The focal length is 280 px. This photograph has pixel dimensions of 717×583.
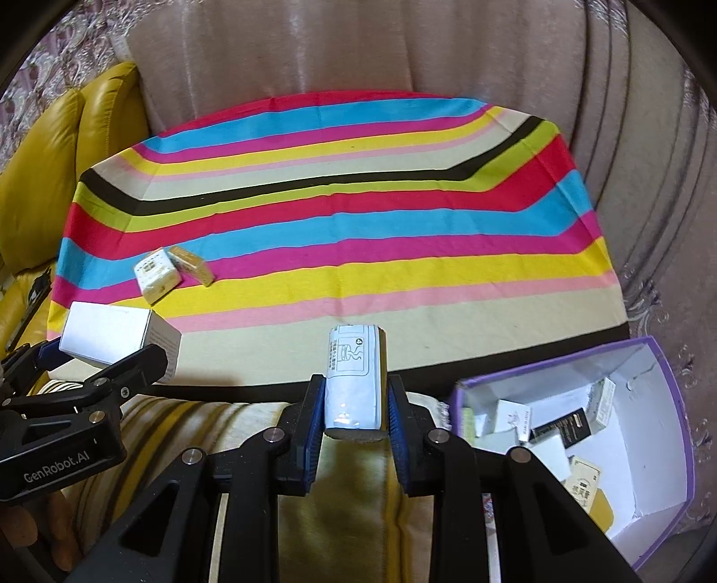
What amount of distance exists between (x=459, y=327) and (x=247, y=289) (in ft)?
0.684

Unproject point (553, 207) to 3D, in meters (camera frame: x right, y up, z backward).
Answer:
(0.304, 0.154, -0.318)

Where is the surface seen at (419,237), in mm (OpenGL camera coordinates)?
(78, 85, -313)

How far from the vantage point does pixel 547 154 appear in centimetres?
30.3

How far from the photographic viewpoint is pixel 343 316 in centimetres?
24.1

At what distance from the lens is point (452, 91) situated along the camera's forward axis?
47.1cm

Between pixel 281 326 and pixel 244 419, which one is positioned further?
pixel 281 326

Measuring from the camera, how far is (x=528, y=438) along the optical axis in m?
0.212

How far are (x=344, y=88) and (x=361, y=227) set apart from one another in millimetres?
424

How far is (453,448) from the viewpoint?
0.066m

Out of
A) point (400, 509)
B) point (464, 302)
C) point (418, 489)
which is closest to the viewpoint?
point (418, 489)

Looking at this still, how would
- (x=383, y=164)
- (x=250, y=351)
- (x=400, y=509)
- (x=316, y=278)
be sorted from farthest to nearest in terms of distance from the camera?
(x=383, y=164)
(x=316, y=278)
(x=250, y=351)
(x=400, y=509)

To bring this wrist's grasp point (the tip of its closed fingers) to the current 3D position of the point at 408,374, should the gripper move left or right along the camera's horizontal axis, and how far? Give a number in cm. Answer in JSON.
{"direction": "right", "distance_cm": 4.0}

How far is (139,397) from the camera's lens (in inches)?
6.90

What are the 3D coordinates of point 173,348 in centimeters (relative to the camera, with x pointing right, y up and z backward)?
(-10.1, -2.2, -13.1)

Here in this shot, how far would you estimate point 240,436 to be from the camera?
0.143 meters

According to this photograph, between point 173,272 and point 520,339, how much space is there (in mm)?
369

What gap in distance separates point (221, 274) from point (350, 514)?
0.895 ft

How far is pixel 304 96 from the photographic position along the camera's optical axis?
480mm

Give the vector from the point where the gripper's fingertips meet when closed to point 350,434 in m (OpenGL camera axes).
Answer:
(-0.002, -0.010, 0.034)

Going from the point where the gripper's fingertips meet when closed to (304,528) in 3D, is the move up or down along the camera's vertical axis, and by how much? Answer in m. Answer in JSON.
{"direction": "down", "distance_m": 0.064}

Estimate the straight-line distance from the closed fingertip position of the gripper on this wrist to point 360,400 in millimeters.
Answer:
34

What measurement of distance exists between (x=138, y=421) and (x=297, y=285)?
193 millimetres

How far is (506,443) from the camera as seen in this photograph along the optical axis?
210 mm

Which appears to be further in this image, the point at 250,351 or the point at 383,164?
the point at 383,164

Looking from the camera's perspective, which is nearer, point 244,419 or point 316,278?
point 244,419

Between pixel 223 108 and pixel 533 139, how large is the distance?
65.0 cm
